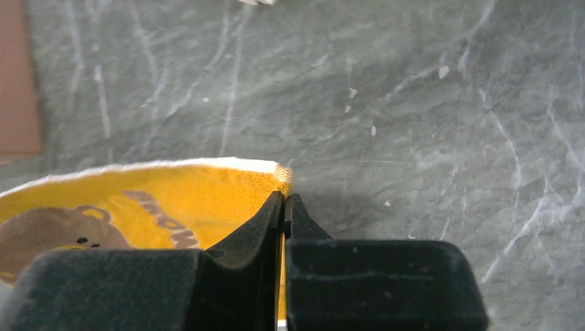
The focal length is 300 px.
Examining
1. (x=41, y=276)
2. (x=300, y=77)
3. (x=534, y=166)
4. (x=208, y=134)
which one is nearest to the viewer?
(x=41, y=276)

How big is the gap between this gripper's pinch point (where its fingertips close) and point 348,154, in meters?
0.146

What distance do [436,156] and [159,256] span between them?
260 mm

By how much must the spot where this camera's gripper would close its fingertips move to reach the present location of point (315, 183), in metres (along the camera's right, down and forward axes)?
(0.023, 0.000, 0.145)

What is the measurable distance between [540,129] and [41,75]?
0.611 m

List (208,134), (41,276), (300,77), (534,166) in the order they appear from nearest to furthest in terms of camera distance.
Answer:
(41,276) → (534,166) → (300,77) → (208,134)

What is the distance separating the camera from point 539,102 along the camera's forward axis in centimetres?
22.9

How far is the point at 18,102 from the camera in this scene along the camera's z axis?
421mm

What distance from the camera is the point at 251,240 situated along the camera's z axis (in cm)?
8.5

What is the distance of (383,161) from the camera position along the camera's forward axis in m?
0.271

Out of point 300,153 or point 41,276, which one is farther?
point 300,153

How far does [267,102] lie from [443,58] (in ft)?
0.548

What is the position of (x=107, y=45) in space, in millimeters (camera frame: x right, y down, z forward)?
(-247, -155, 385)

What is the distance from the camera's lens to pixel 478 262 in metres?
0.247

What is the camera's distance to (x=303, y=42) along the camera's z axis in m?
0.293

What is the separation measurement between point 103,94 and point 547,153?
1.590ft

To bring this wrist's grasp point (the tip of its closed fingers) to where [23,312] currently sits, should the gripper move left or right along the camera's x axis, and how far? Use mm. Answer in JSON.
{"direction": "left", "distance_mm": 22}

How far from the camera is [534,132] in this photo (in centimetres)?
23.1

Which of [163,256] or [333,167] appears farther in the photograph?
[333,167]

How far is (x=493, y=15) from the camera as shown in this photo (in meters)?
0.237

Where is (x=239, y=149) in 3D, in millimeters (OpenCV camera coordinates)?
(-63, -15, 323)

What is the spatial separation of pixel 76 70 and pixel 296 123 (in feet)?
1.099

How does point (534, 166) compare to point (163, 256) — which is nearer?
point (163, 256)

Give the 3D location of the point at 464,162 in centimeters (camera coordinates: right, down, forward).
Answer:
(13.9, -0.1, 24.8)

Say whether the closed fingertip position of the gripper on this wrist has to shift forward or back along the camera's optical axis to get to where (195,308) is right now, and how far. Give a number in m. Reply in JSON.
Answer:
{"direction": "back", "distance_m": 0.115}

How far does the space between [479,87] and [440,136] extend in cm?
4.9

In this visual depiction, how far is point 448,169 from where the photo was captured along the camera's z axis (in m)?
0.252
